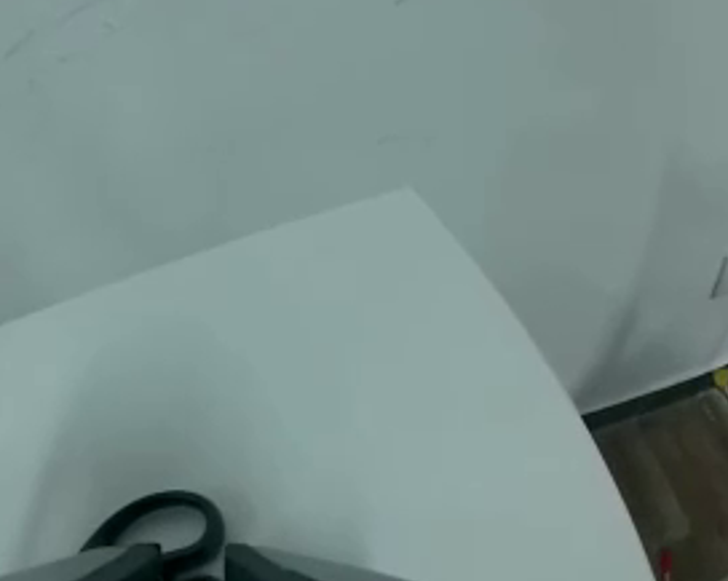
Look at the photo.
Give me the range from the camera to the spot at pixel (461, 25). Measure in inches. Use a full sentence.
The range from the camera to the spot at pixel (461, 25) is 16.3 in.
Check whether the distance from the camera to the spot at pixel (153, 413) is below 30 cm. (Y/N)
Y
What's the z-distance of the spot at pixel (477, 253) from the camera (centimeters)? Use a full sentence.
Measured from the camera, the spot at pixel (477, 253) is 56.2 cm away.
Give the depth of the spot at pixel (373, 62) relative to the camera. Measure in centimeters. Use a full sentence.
The camera is separated from the spot at pixel (373, 62) by 41.2 cm.
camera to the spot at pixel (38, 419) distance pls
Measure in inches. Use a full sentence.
The depth of the spot at pixel (38, 419) is 6.4 in.
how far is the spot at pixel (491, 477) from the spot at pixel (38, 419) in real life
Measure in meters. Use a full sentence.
The real-world distance between the spot at pixel (38, 419) and the spot at pixel (491, 477) is approximately 0.217 m.
